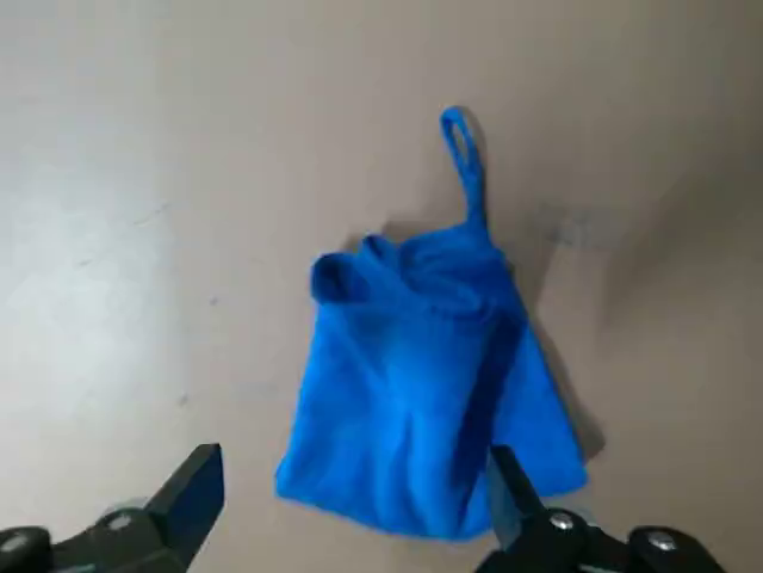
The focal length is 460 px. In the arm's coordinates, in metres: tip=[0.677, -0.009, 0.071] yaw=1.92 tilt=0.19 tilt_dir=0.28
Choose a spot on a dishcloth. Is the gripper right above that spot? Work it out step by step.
Dishcloth: pixel (416, 394)
Where the gripper would land: (365, 376)
Error right in the picture ≈ 0.023 m
Error up in the picture ≈ -0.005 m
Picture right, in the arm's axes = (cos(yaw), sin(yaw)) = (cos(1.92), sin(1.92)) = (-0.342, 0.940)
Picture up, in the arm's axes = (-sin(yaw), cos(yaw)) = (-0.940, -0.342)
Move = error right · picture right + error up · picture up = 0.023 · (-0.342, 0.940) + (-0.005) · (-0.940, -0.342) = (-0.003, 0.023) m
New position = tip + move = (0.677, -0.009) + (-0.003, 0.023) = (0.674, 0.014) m
Length of the move = √((-0.003)² + 0.023²) = 0.023 m
Lined up (within 0.02 m)? 0.023 ≥ 0.02, so no
